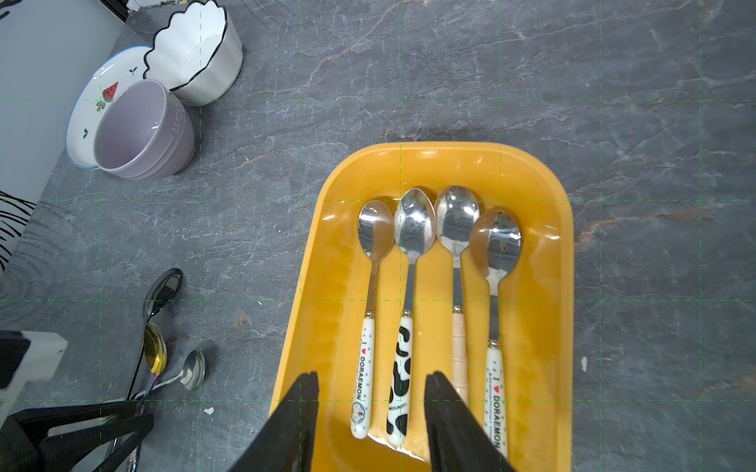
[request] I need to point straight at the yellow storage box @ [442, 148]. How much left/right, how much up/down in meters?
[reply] right 0.049, then up 0.056
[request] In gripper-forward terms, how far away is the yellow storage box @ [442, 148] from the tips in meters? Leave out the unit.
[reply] 0.129
